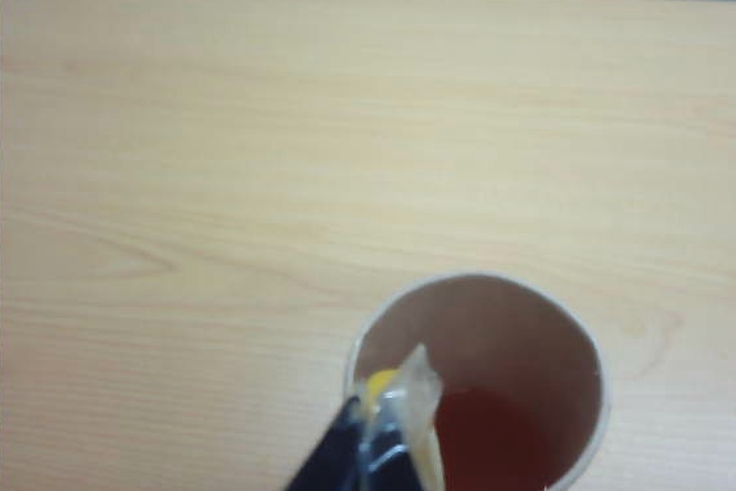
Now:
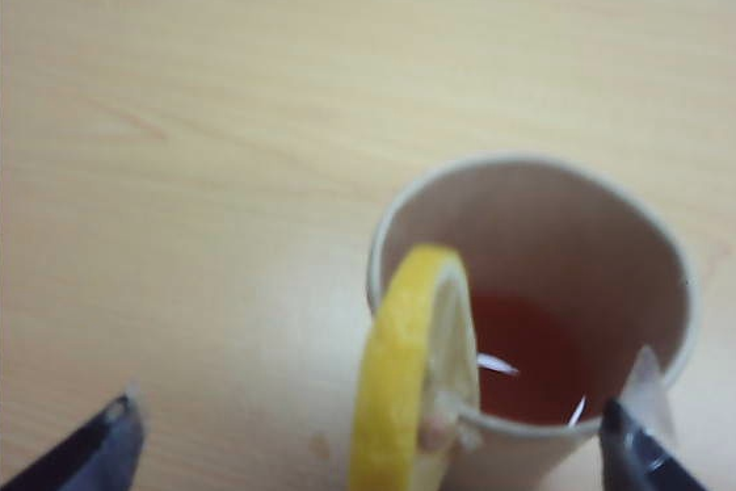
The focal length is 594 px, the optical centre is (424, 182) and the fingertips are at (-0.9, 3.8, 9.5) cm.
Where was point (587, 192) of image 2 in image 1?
[524, 300]
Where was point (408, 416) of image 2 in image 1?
out of view
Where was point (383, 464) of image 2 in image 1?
out of view
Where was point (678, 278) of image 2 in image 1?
[596, 370]
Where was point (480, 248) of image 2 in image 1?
[445, 351]
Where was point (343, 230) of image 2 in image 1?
[335, 337]
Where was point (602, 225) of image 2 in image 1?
[539, 327]
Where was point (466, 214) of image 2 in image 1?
[428, 325]
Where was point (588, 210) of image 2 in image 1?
[526, 316]
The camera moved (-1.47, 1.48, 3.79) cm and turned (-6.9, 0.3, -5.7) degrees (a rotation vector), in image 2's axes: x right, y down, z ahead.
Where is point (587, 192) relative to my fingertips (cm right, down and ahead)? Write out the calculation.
Match in image 1: (524, 300)
Lens distortion: small
Without the rotation = (524, 300) rotated by (6.9, -0.3, 5.7) degrees = (511, 236)
Disparity in x = 511 − 587 = -76 px
Pixels from centre = 511 − 424 = 87 px
Depth = (focal length × move right − pixels from centre × move ahead) / disparity = (594 × (-1.47) − 87 × 3.79) / (-76) = (-873.18 − 329.73) / (-76) = -1202.91 / (-76) = 15.8 cm
Right of the camera = (x − centre x) × depth / focal length = (587 − 424) × 15.8 / 594 = 4.3 cm
Down from the camera = (y − centre y) × depth / focal length = (192 − 182) × 15.8 / 594 = 0.3 cm
Offset = (right, down, depth) − fingertips = (4.3, 0.3, 15.8) − (-0.9, 3.8, 9.5) = (5.2, -3.5, 6.3) cm
Would the fingertips close on that exact spot? no
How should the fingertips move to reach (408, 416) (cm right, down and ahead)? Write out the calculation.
Match in image 1: out of view, so can't triangulate
Depth by eye ≈ 8.9 cm
Right of the camera = (x − centre x) × depth / focal length = (408 − 424) × 8.9 / 594 = -0.2 cm
Down from the camera = (y − centre y) × depth / focal length = (416 − 182) × 8.9 / 594 = 3.5 cm
Offset = (right, down, depth) − fingertips = (-0.2, 3.5, 8.9) − (-0.9, 3.8, 9.5) = (0.7, -0.3, -0.6) cm
Would the fingertips close on that exact spot? yes
